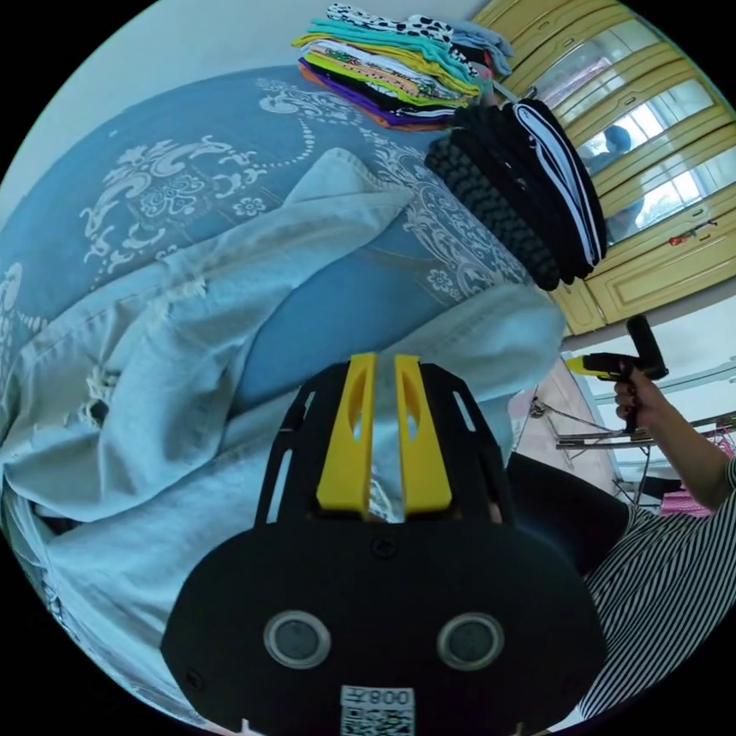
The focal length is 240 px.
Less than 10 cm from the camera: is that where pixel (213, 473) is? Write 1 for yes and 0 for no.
0
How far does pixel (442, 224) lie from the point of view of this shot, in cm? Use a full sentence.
Pixel (442, 224) lies at roughly 40.2 cm from the camera.
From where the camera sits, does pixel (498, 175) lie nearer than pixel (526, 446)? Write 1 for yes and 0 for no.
1
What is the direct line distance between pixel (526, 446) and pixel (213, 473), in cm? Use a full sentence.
A straight line from pixel (526, 446) to pixel (213, 473) would be 174.5 cm long.
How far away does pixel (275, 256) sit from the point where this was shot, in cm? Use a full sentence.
The camera depth at pixel (275, 256) is 24.9 cm.
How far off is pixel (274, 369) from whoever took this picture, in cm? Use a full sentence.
The camera is separated from pixel (274, 369) by 24.7 cm.
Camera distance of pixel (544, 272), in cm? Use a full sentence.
In this image, the depth of pixel (544, 272) is roughly 45.1 cm.
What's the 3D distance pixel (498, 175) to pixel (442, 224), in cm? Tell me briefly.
Straight-line distance, pixel (498, 175) to pixel (442, 224): 18.2 cm.
